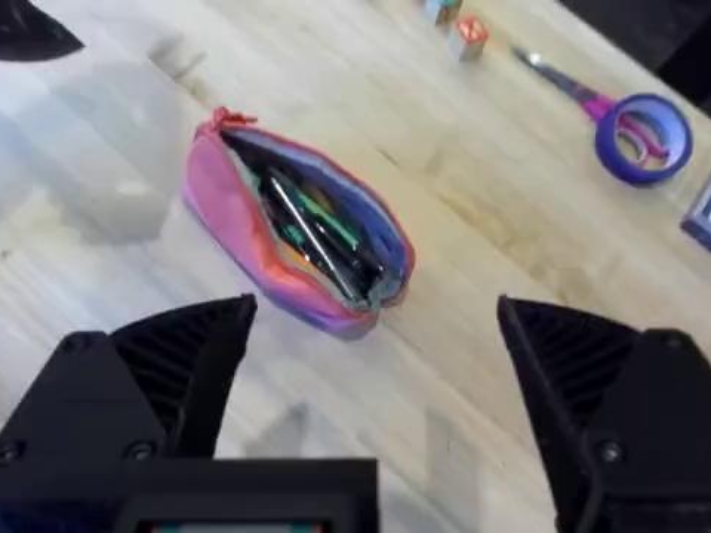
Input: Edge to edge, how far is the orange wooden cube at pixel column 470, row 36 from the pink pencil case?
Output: Approx. 24.3 cm.
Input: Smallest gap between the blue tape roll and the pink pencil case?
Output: Approx. 26.6 cm.
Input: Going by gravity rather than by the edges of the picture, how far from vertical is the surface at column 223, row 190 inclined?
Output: Approx. 25 degrees.
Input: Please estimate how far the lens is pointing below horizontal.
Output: Approx. 71 degrees.
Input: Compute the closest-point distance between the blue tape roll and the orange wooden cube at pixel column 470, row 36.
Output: Approx. 14.9 cm.
